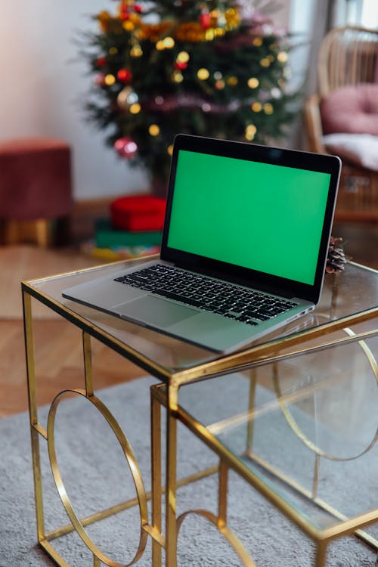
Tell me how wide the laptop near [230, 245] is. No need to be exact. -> Looks like 1 ft.
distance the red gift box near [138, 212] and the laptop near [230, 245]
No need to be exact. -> Best guess: 5 ft.
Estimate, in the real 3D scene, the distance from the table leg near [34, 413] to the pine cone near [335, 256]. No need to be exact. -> Somewhere around 2 ft.
